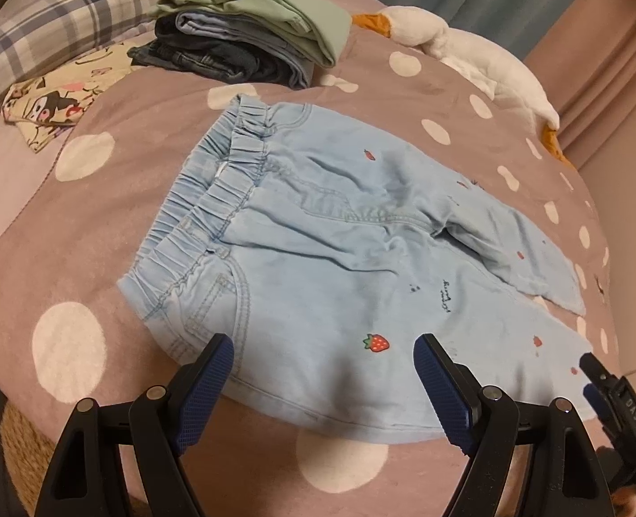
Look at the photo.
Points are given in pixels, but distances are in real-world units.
The estimated distance from pixel (191,276) to pixel (226,42) is 12.1 inches.
For pixel (226,42) versus pixel (365,286), closer to the camera is pixel (365,286).
Ranking pixel (405,180) and pixel (191,276) by depth, the farther comes out as pixel (405,180).
Pixel (167,204) lies at roughly 7.0 inches from the camera.
Measured from the camera, pixel (404,395) is 6.9 inches away.
In this image, the depth of pixel (223,103) is roughly 10.7 inches.
